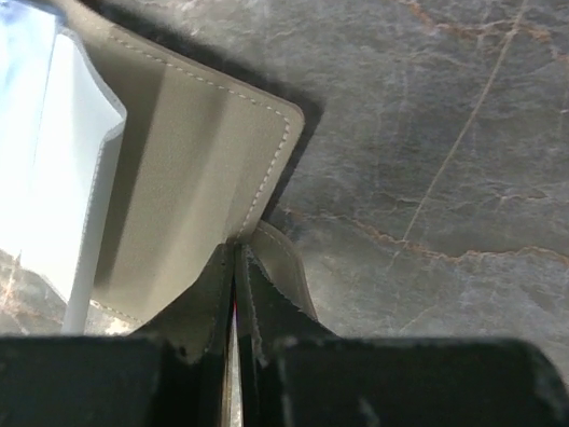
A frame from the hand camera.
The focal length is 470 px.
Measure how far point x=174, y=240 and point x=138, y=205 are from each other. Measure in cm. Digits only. 1.7
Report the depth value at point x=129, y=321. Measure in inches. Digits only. 7.1
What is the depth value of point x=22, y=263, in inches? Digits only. 7.2
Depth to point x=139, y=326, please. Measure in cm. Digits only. 18.1
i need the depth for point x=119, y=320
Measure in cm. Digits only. 18.3
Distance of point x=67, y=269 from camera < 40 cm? Yes
